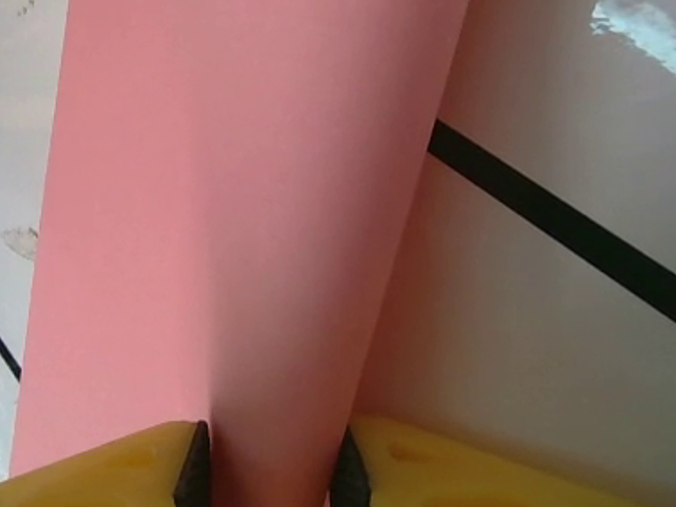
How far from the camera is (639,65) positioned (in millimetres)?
70

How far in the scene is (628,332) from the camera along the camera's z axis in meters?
0.076

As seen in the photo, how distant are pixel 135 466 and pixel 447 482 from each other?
3.3cm

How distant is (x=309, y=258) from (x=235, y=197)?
0.056 ft

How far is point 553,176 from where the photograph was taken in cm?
7.7

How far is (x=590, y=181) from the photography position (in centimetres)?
7.5

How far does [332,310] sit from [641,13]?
45 mm

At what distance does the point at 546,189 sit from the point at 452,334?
2.1cm

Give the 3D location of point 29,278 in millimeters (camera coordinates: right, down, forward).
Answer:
(-67, 6, 148)

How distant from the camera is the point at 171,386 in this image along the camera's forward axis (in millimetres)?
115

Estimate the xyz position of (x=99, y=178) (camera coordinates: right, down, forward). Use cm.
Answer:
(-4.3, -1.4, 12.4)

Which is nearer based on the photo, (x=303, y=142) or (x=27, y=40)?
(x=303, y=142)

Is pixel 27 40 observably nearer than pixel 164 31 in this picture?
No

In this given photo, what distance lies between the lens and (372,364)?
0.314 ft

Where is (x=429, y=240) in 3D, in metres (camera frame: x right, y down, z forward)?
(0.011, -0.002, 0.088)

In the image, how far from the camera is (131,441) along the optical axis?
0.082 meters

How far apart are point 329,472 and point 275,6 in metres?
0.059

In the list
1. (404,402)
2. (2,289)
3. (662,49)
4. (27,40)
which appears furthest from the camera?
(2,289)

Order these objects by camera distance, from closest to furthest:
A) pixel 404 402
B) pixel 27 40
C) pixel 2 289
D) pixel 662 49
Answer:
pixel 662 49 < pixel 404 402 < pixel 27 40 < pixel 2 289

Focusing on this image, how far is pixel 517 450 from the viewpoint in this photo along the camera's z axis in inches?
3.36

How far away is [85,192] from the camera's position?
12.8 cm

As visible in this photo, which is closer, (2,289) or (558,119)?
(558,119)
